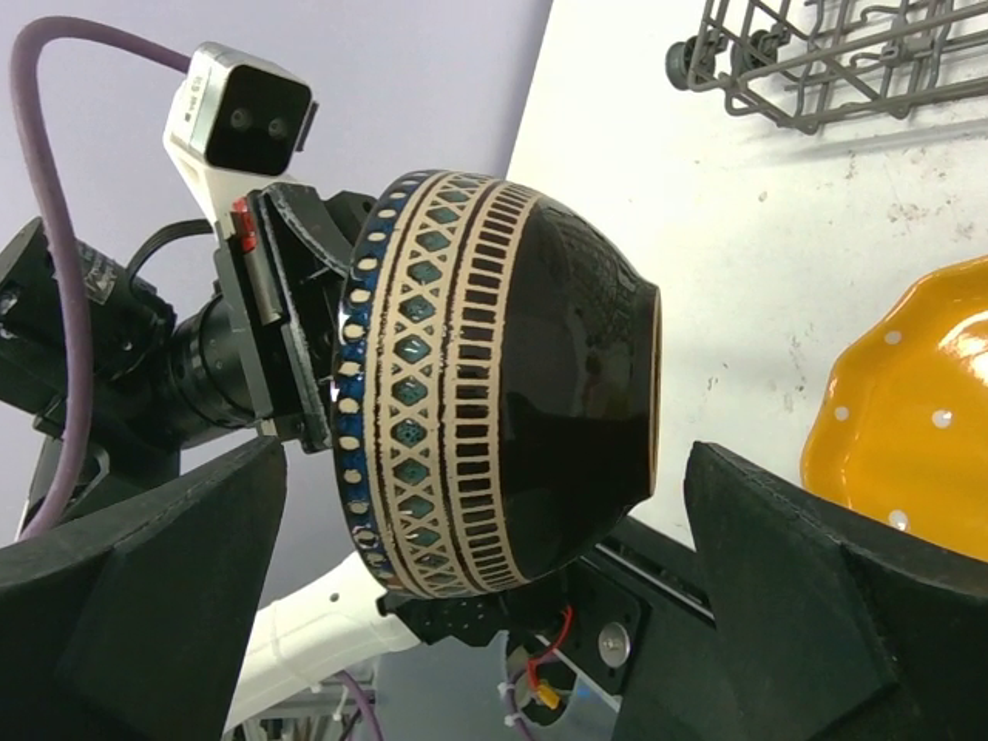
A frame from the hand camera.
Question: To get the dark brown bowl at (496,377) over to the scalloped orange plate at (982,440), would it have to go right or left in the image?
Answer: right

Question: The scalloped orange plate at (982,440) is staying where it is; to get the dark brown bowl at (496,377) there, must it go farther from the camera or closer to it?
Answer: farther

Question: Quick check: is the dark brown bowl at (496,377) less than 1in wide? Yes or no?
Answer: no

